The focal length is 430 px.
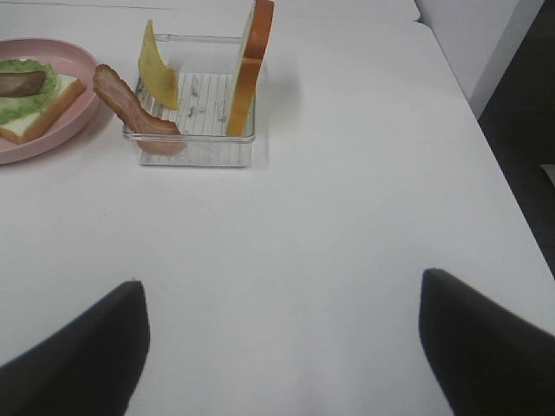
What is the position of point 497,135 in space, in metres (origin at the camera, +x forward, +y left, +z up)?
(1.534, -0.770, 0.199)

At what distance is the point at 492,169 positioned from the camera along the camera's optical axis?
1.608 feet

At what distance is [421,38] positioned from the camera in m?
0.659

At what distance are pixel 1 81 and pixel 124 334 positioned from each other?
502 mm

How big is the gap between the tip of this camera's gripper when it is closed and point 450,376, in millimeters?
46

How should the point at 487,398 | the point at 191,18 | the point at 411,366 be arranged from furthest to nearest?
the point at 191,18 > the point at 411,366 > the point at 487,398

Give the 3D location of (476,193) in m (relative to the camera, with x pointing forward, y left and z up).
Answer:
(0.465, -0.211, -0.002)

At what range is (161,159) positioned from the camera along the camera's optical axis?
0.458 m

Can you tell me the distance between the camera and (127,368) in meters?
0.104

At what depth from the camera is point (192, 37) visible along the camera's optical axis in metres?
0.544

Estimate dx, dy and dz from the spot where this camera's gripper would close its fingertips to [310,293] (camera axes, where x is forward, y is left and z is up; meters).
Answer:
(0.257, -0.029, -0.057)

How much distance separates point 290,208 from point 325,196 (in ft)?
0.135

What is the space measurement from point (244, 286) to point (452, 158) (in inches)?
11.22

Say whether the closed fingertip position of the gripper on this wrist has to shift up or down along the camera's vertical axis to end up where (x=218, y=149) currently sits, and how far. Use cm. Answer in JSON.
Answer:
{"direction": "up", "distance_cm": 7.5}

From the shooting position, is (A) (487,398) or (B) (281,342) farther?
(B) (281,342)

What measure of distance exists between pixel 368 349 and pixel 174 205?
224mm

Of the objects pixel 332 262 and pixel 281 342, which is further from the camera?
pixel 332 262

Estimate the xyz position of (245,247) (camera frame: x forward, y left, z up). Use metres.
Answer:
(0.404, 0.030, -0.052)

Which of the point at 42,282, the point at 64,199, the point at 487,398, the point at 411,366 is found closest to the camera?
the point at 487,398

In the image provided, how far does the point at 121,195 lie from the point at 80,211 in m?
0.041

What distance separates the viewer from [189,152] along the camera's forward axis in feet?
1.478

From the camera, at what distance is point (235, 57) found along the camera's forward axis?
1.841ft

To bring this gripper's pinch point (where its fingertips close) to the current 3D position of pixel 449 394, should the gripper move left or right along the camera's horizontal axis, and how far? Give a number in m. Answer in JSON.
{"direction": "right", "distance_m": 0.041}

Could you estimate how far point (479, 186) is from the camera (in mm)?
471

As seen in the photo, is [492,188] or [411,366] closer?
[411,366]

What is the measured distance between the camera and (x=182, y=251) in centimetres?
39.8

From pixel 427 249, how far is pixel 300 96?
25.2 cm
